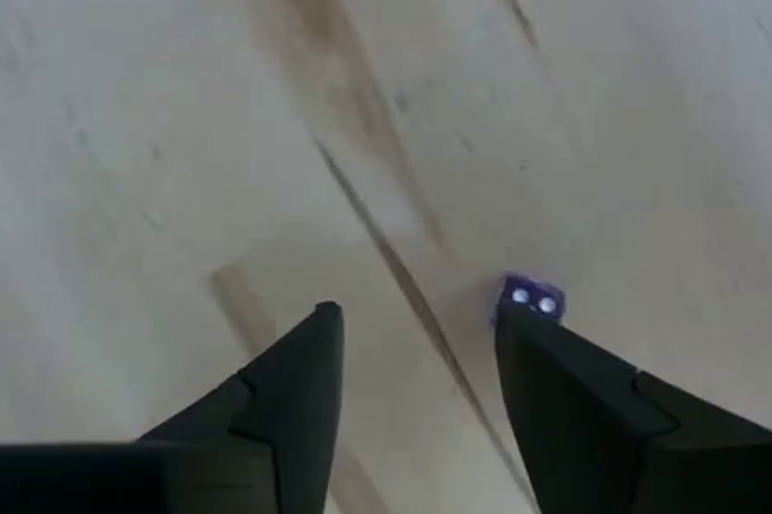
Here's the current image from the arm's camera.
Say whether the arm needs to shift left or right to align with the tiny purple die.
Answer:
Right.
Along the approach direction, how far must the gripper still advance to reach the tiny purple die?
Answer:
18 mm.
